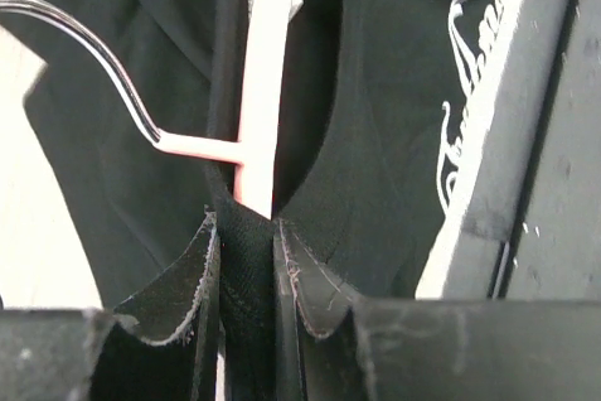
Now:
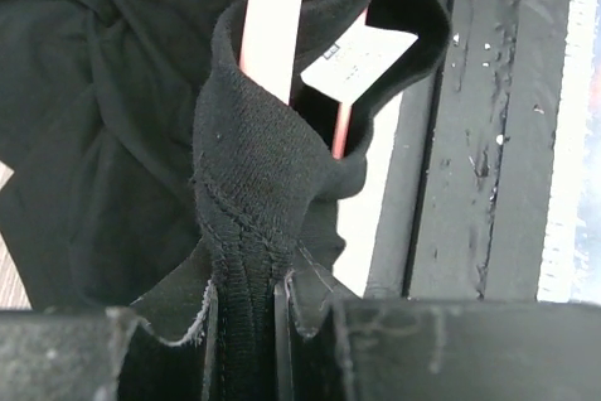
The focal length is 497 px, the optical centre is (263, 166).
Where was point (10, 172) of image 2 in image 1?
[43, 64]
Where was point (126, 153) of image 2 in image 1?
[164, 35]
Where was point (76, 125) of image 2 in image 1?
[109, 4]
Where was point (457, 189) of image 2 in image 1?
out of view
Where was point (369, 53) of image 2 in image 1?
out of view
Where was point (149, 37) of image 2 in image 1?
out of view
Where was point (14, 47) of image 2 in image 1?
out of view
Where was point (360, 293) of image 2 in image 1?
[458, 216]
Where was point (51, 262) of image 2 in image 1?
[87, 166]
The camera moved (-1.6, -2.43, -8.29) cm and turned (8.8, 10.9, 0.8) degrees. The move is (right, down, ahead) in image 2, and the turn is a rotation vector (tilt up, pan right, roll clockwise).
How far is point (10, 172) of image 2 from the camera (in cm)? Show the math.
Same point in image 1: (43, 64)
Lens distortion: small
Without the rotation = (43, 64) rotated by (-8.8, -10.9, -0.8) degrees = (-77, 139)
Parallax in x = -77 − 10 = -87 px
Pixels from centre = -77 − 263 = -340 px
Depth = (focal length × move right − pixels from centre × move ahead) ÷ parallax = (497 × (-1.6) − (-340) × (-8.29)) ÷ (-87) = (-795.2 − 2818.6) ÷ (-87) = -3613.8 ÷ (-87) = 41.5 cm
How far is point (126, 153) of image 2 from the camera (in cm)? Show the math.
Same point in image 1: (164, 35)
Lens distortion: small
Without the rotation = (164, 35) rotated by (-8.8, -10.9, -0.8) degrees = (63, 111)
Parallax in x = 63 − 126 = -63 px
Pixels from centre = 63 − 263 = -200 px
Depth = (focal length × move right − pixels from centre × move ahead) ÷ parallax = (497 × (-1.6) − (-200) × (-8.29)) ÷ (-63) = (-795.2 − 1658) ÷ (-63) = -2453.2 ÷ (-63) = 38.9 cm
